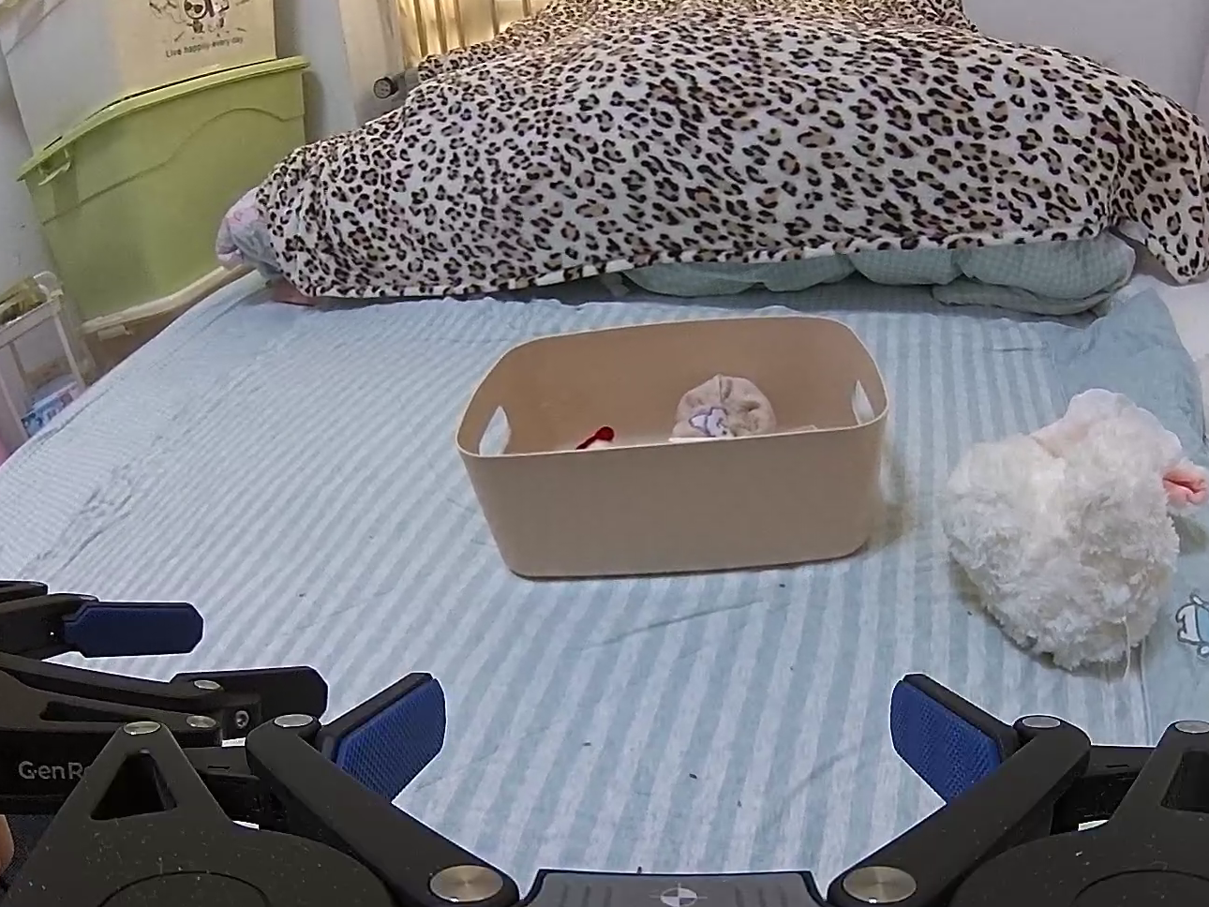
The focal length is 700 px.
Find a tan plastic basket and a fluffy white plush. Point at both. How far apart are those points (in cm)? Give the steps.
Tan plastic basket: pixel (636, 506), depth ~ 45.0 cm
Fluffy white plush: pixel (1058, 523), depth ~ 37.1 cm
Offset in the image plane ~ 25.1 cm
Depth offset = 45.0 - 37.1 = 7.9 cm
Distance = sqrt(offset in the image plane**2 + depth offset**2) = sqrt(25.1**2 + 7.9**2) = 26.3 cm
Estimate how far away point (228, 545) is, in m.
0.552
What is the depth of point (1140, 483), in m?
0.323
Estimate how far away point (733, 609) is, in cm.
46.2
